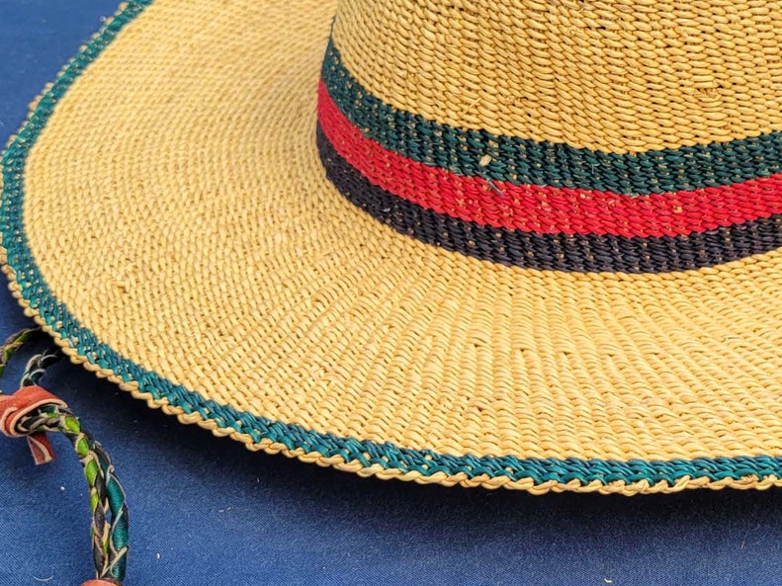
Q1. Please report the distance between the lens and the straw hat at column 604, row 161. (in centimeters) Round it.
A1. 70 cm

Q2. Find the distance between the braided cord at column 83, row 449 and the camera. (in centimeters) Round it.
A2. 68 cm

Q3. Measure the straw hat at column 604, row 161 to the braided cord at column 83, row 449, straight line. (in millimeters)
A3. 182 mm

